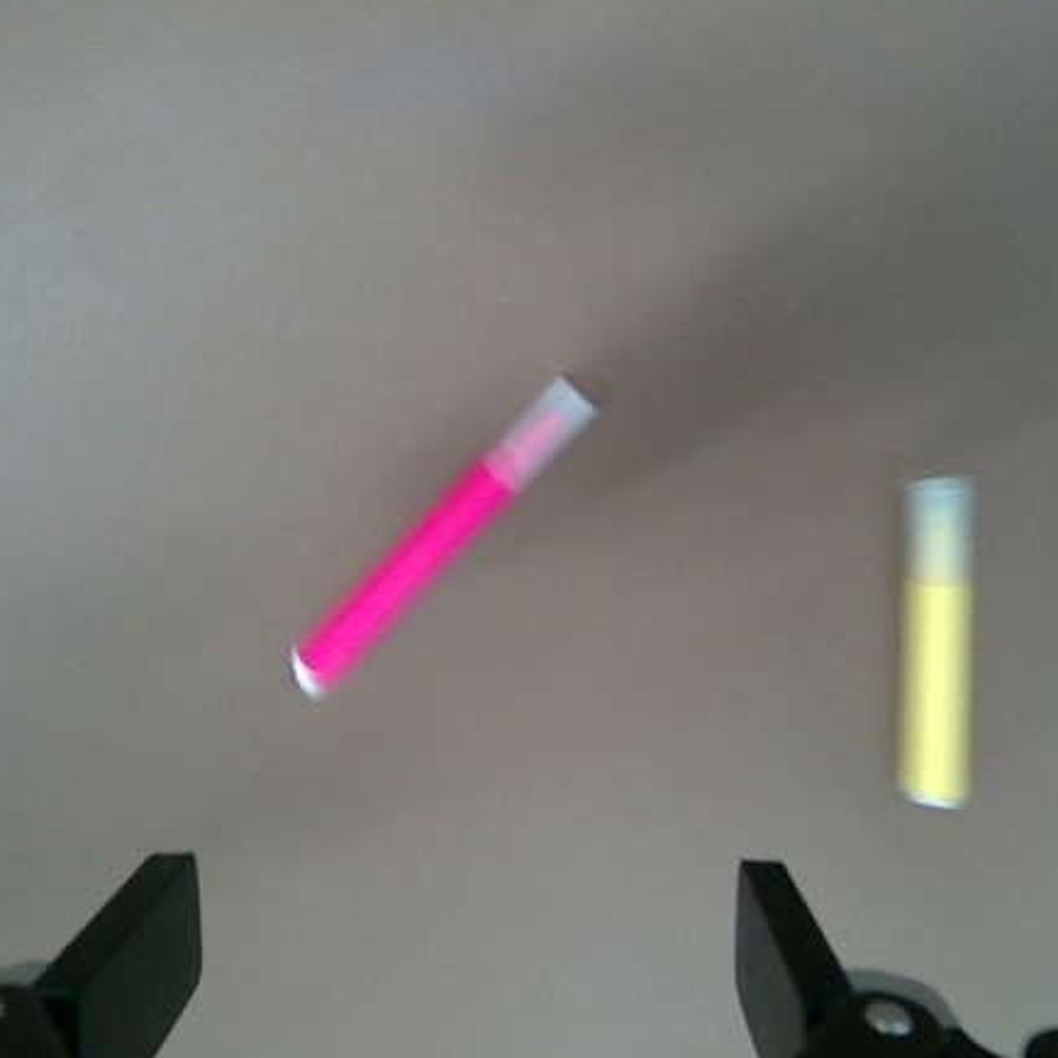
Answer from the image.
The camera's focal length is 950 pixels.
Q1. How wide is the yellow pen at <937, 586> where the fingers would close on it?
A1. Looks like 2.5 cm.

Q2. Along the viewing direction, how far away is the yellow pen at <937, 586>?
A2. That's 32.9 cm.

